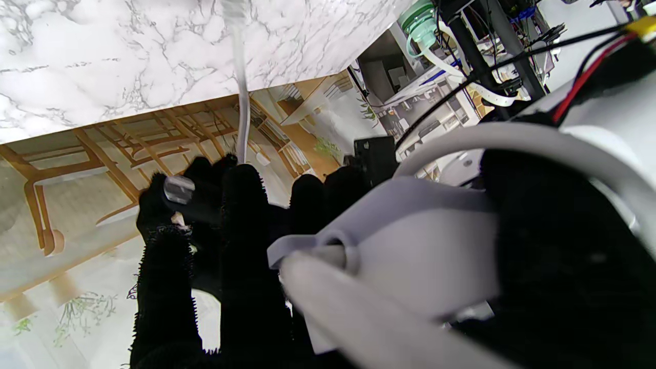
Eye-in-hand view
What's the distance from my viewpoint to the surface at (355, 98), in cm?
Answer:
I'd say 134.6 cm.
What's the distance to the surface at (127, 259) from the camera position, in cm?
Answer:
Maybe 56.1 cm.
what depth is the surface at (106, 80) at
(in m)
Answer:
The depth is 0.359 m.
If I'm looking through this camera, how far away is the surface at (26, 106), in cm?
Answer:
Looks like 32.4 cm.
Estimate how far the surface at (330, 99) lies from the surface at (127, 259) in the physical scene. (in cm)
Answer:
roughly 104.2 cm
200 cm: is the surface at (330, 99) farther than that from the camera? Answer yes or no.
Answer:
no
